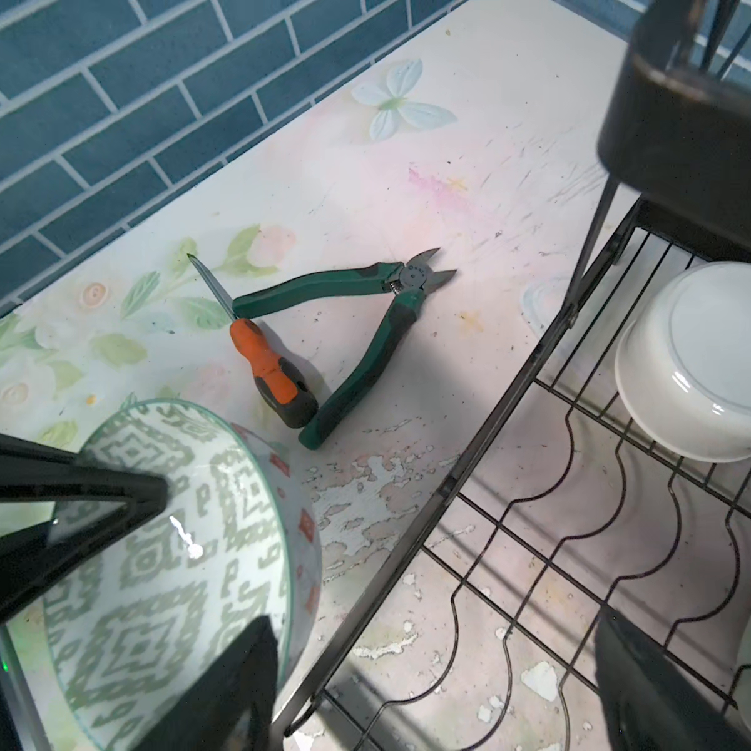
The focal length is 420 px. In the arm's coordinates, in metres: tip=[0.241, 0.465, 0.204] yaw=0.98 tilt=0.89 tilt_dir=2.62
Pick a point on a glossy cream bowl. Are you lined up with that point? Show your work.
Glossy cream bowl: pixel (730, 348)
Where the gripper would land, going straight down: (454, 608)
Gap right in the image: about 0.156 m
Gap up in the image: about 0.121 m
Image right, in the arm's axes = (cos(yaw), sin(yaw)) = (cos(0.98), sin(0.98)) = (0.557, 0.830)
Image up, in the arm's axes = (-sin(yaw), cos(yaw)) = (-0.830, 0.557)
Move = gap right * image right + gap up * image up = 0.156 * (0.557, 0.830) + 0.121 * (-0.830, 0.557) = (-0.014, 0.197) m
Target = tip + move = (0.241, 0.465) + (-0.014, 0.197) = (0.227, 0.662) m
Distance to move = sqrt((-0.014)^2 + 0.197^2) = 0.197 m
Lined up (within 0.02 m)? 0.197 >= 0.02, so no
